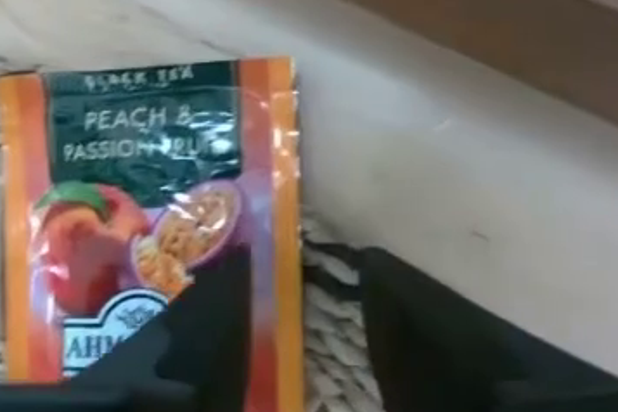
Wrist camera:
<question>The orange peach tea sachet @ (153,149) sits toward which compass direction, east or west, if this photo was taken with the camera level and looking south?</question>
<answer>East.</answer>
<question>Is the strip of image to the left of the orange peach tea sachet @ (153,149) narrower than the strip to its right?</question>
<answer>Yes.</answer>
